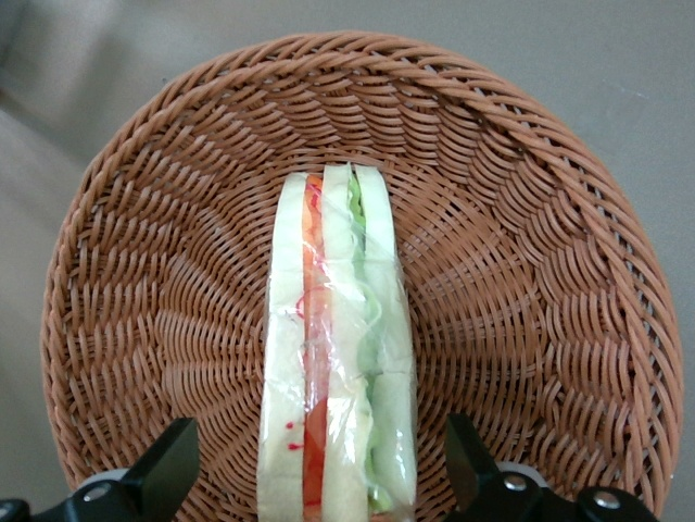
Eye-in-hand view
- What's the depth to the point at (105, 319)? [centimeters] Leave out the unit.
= 23.7
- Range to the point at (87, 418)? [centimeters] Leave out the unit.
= 22.9
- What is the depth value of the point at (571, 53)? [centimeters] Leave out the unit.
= 20.9
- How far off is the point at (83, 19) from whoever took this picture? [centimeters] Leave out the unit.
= 27.6
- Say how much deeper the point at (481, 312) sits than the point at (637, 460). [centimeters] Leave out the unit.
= 5.4
